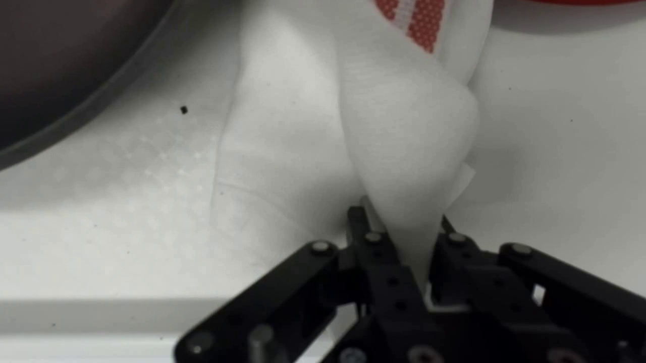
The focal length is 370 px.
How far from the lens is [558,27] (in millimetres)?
167

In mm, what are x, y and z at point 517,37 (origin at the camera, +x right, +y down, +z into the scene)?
(88, -66, 168)

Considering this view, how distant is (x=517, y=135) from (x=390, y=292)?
12.6 centimetres

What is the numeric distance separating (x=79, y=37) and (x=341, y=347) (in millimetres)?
174

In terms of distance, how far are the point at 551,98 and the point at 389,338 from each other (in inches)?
6.06

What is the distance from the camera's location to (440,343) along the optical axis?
0.246ft

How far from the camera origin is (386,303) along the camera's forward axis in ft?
0.295

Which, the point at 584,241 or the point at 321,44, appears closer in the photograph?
the point at 321,44

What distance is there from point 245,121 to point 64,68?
0.088 m

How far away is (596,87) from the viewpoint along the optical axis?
17.4cm

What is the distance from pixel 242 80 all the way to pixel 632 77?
0.587ft

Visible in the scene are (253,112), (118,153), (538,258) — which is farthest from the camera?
(118,153)

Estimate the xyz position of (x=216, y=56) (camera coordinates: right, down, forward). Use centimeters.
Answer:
(-4.9, -5.8, 17.0)

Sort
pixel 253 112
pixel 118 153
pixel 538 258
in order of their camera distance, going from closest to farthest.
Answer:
pixel 538 258
pixel 253 112
pixel 118 153

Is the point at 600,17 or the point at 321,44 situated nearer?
the point at 321,44

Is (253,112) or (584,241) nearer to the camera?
(253,112)

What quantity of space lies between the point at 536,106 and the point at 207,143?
6.24 inches

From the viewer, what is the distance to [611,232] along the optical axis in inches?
7.59

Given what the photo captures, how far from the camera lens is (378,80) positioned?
12.7cm

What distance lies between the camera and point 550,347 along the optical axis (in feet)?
0.245

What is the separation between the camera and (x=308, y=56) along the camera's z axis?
143 mm

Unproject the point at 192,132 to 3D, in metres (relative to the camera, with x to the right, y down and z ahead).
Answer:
(-0.063, -0.024, 0.179)

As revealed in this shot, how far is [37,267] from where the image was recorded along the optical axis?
0.644 feet
